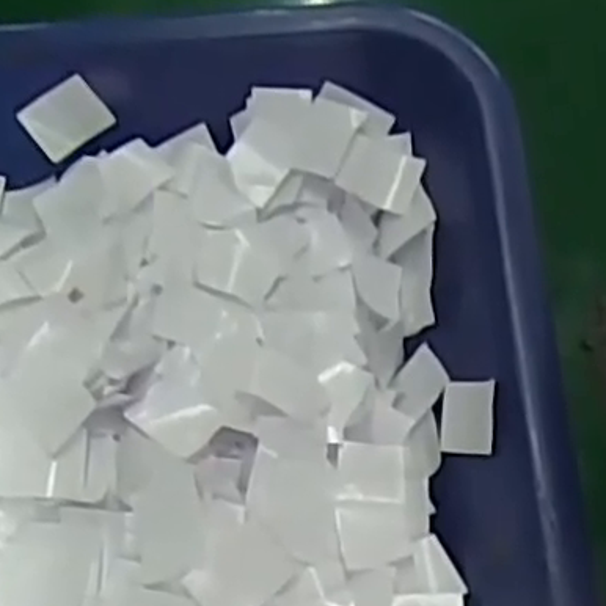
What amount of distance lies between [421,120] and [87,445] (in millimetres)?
113

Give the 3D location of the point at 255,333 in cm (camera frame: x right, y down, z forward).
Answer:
(-1.1, 0.7, 24.0)

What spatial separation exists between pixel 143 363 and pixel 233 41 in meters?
0.085

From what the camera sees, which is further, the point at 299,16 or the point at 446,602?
the point at 299,16

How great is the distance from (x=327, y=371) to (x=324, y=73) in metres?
0.077

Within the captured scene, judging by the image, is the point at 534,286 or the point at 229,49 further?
the point at 229,49

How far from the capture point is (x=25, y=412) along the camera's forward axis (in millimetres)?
223

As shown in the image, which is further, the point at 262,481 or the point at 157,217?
the point at 157,217

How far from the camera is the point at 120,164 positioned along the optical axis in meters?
0.262

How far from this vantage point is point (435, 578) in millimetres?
211

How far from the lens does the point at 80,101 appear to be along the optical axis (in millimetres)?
262

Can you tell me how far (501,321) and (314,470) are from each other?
0.051 meters

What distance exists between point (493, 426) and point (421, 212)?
0.208ft

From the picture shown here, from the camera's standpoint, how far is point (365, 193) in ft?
0.834

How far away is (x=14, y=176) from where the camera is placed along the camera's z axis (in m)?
0.274

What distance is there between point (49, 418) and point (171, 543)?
3.8 centimetres

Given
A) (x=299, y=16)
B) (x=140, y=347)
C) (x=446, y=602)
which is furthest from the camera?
(x=299, y=16)

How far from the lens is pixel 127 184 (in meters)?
0.260

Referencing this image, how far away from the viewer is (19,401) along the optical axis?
224 millimetres

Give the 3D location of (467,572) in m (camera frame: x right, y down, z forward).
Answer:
(0.034, 0.056, 0.210)

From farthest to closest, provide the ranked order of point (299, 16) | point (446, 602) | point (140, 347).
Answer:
point (299, 16) > point (140, 347) > point (446, 602)

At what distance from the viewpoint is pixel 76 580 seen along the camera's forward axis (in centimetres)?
21.5

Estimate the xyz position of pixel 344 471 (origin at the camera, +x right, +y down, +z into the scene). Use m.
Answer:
(0.009, 0.037, 0.224)
